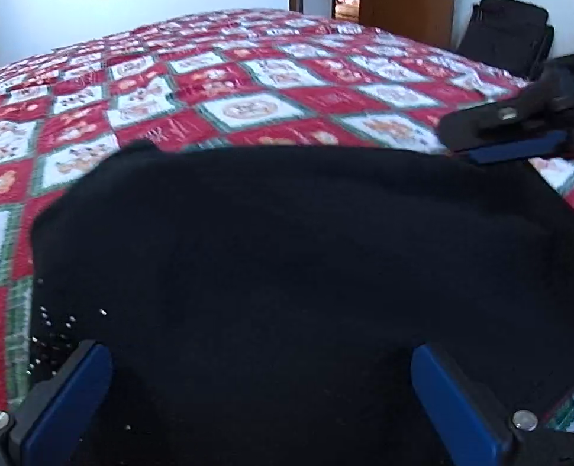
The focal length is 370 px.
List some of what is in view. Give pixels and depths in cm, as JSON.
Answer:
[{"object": "black bag", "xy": [506, 31], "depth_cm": 164.7}, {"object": "black pants", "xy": [300, 297], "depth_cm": 11.4}]

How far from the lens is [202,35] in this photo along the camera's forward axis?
0.779 metres

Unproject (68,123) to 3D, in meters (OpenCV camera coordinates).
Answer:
(-0.252, -0.130, 0.352)

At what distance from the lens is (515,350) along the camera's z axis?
0.112 metres

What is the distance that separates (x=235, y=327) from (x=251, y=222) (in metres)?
0.039

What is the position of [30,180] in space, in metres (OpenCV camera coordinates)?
(-0.213, -0.046, 0.245)

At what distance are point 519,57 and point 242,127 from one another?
211.9 cm

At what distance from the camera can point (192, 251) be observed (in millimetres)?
119

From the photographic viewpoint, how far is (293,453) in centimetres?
8.6

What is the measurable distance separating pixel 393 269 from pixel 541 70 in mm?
2255

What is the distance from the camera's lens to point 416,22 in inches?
88.78

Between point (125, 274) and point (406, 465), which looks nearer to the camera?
point (406, 465)

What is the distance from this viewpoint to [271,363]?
0.330ft

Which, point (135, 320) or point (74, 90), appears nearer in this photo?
point (135, 320)

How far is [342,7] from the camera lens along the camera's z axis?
4009mm

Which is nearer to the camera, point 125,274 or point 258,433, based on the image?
point 258,433

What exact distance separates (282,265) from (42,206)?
0.199 metres

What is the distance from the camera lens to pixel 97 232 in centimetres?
12.2
